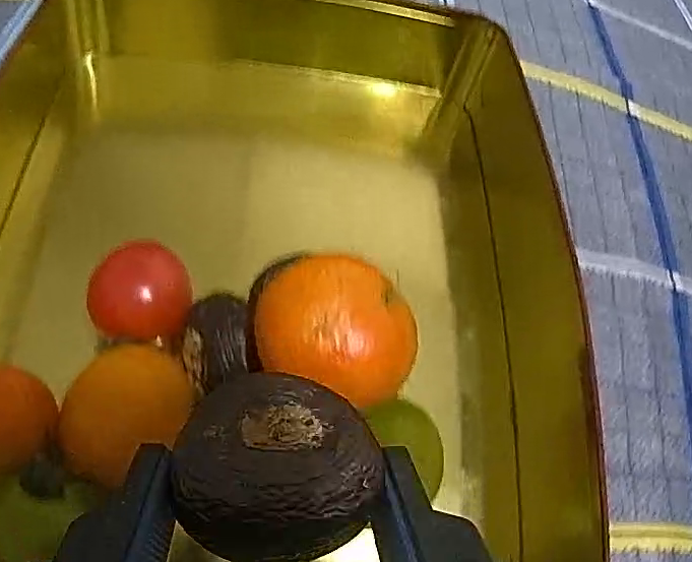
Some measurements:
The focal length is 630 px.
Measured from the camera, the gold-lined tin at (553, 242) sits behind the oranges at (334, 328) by 4.7 cm.
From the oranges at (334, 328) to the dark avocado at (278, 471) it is 4.5 cm.
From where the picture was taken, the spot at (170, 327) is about 16.7 cm away.
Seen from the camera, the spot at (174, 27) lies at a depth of 23.0 cm.
